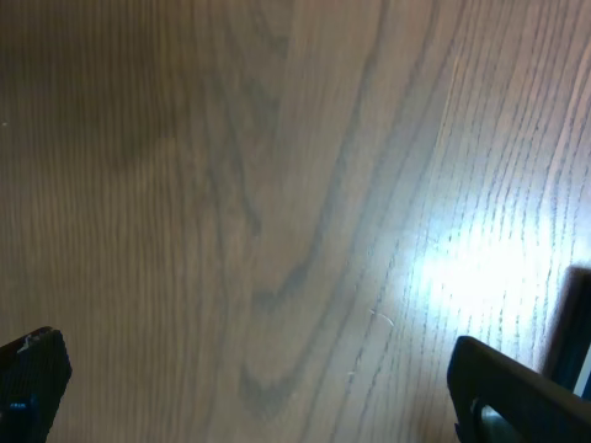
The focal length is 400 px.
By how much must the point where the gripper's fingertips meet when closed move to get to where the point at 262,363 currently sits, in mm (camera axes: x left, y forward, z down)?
(12, 180, 63)

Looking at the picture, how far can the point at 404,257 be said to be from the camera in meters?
0.263

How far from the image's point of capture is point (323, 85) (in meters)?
0.237

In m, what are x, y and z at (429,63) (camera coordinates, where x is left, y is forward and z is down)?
(-0.076, 0.238, -0.091)

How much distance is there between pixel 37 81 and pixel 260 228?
164 millimetres

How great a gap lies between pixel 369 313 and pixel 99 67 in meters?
0.230

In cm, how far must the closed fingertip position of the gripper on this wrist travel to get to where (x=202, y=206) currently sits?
16.8

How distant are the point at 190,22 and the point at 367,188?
14.4 cm

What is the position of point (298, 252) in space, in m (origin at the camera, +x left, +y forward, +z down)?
(-0.001, 0.259, 0.020)

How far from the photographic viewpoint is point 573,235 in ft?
0.871

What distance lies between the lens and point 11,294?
25.4cm

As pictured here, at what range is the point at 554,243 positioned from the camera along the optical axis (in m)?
0.266

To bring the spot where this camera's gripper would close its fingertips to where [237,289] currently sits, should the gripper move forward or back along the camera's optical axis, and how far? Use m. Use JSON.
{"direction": "forward", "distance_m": 0.167}

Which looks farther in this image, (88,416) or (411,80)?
(88,416)

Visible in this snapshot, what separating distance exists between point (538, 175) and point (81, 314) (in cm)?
30.6

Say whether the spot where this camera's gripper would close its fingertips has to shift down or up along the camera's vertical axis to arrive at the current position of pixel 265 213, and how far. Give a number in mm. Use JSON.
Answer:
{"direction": "up", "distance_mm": 39}

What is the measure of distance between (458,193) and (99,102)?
0.744 feet

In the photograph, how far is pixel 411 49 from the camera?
0.775 ft

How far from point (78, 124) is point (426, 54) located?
0.696 feet

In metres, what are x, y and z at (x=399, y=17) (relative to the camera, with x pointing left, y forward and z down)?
(-0.058, 0.232, -0.115)

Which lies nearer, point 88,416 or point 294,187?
point 294,187

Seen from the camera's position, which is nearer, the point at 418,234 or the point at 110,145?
the point at 110,145

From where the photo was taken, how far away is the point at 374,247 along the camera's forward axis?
0.854 feet

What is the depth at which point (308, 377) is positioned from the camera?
0.278m

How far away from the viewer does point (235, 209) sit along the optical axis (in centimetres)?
25.0
